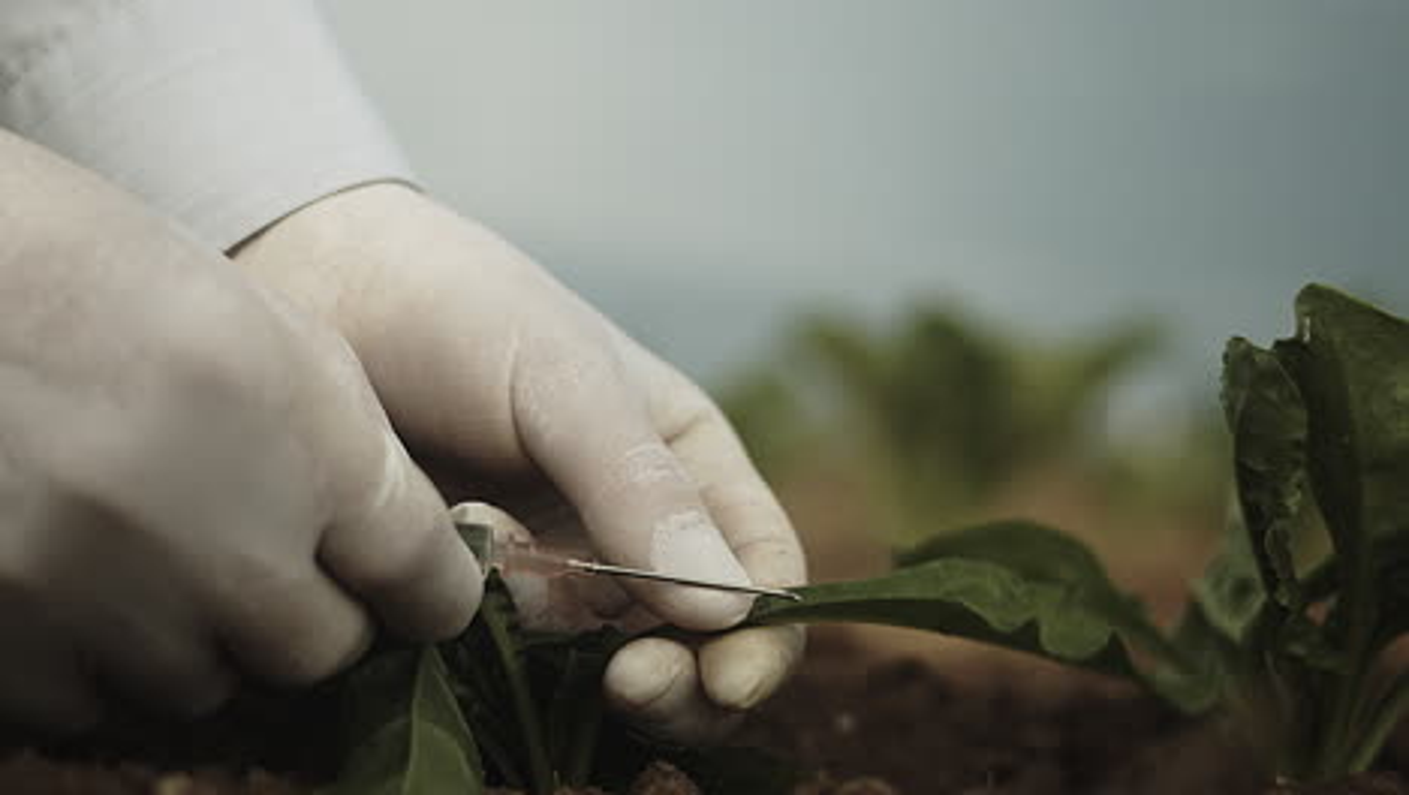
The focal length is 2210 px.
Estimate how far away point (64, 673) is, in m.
0.438
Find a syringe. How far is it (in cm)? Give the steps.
Position in the image: (579, 564)
Opposite edges: (456, 528), (799, 600)
Apparent size = √((799 − 456)² + (600 − 528)²) = 350 px
Physical size ≈ 7.5 cm
Depth = focal length × physical size ÷ apparent size = 2210 × 7.5 ÷ 350 = 47.4 cm
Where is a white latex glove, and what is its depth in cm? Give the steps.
Position in the image: (552, 432)
Opposite edges: (323, 203), (787, 673)
Apparent size = √((787 − 323)² + (673 − 203)²) = 660 px
Physical size ≈ 15.6 cm
Depth = focal length × physical size ÷ apparent size = 2210 × 15.6 ÷ 660 = 52.2 cm
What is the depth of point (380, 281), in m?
0.541
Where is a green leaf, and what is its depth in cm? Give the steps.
Position in the image: (970, 609)
Opposite edges: (760, 600), (1121, 624)
Apparent size = √((1121 − 760)² + (624 − 600)²) = 362 px
Physical size ≈ 7.8 cm
Depth = focal length × physical size ÷ apparent size = 2210 × 7.8 ÷ 362 = 47.6 cm
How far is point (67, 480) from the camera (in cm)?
41.0
